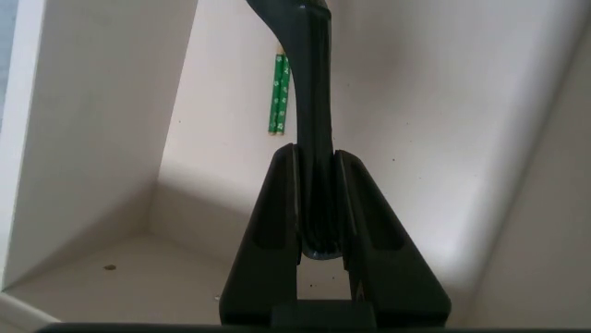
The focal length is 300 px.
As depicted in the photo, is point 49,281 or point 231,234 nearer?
point 49,281

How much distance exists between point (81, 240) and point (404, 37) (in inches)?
12.14

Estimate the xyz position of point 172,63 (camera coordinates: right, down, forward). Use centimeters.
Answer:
(-11.0, -9.3, 27.1)

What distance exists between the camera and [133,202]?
28.9cm

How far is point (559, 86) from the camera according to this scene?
0.216 meters

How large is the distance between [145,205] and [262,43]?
19.7cm

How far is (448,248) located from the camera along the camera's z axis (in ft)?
0.852

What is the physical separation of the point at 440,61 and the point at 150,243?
308 mm

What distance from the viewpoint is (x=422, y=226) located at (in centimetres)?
26.3

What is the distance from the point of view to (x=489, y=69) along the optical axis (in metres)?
0.232

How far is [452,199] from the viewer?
0.254 m

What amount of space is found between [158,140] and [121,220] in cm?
8.3

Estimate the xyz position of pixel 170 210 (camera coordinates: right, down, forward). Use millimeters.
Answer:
(-129, 46, 312)

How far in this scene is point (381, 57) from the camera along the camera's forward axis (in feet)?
0.796

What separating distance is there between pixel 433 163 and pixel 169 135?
247 millimetres

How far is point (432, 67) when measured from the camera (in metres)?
0.237

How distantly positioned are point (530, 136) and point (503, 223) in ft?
0.231

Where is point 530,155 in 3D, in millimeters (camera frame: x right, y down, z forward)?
(180, -8, 228)

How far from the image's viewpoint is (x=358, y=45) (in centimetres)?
24.5
